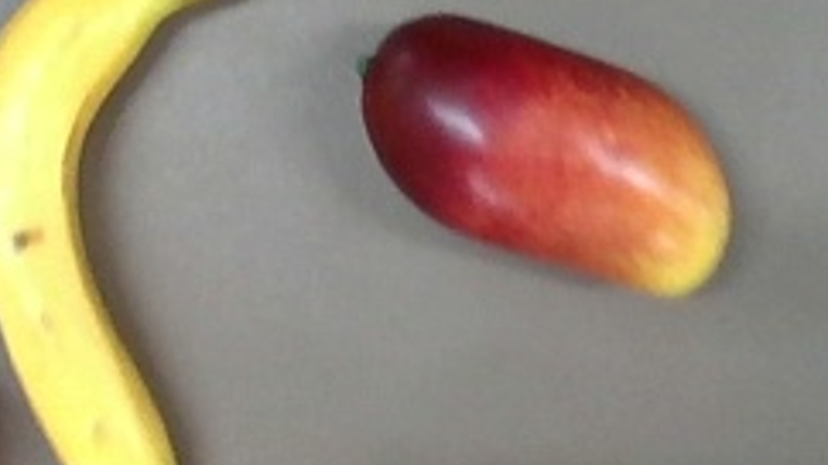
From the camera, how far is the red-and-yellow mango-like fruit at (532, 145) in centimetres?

38.4cm

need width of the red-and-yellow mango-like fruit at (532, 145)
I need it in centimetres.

6.0cm

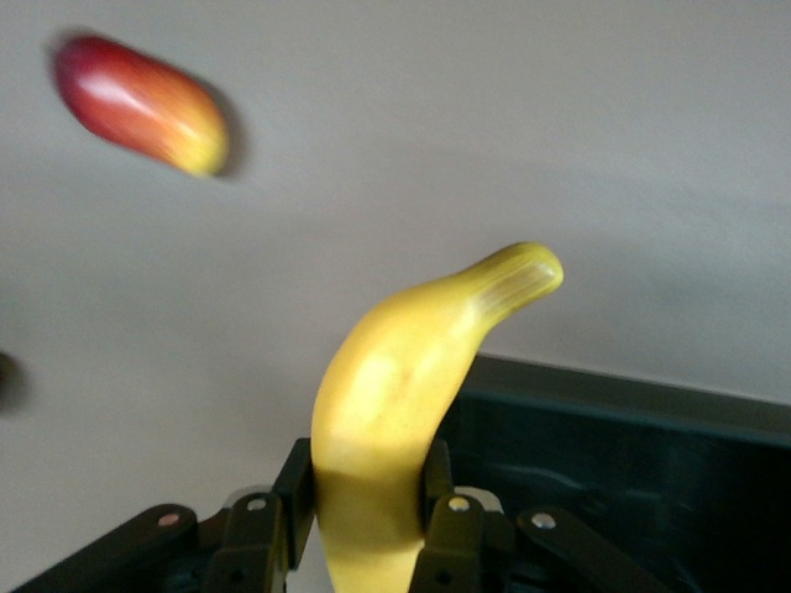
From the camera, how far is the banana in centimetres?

13.0cm

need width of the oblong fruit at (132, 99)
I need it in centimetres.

6.1cm

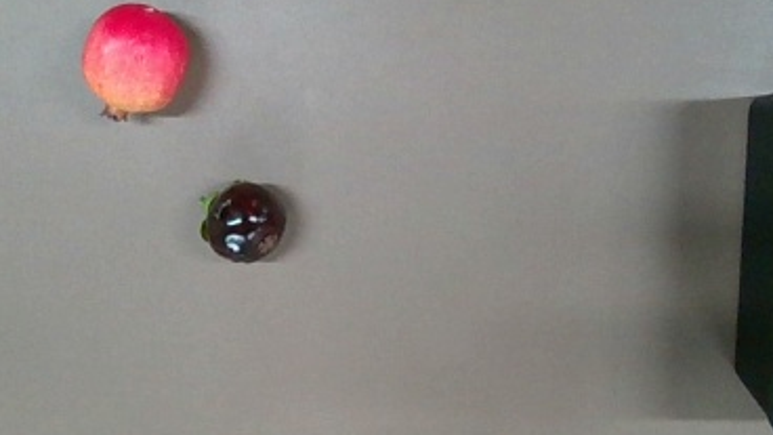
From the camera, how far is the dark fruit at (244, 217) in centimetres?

59.9cm

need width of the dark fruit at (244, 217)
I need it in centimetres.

5.9cm

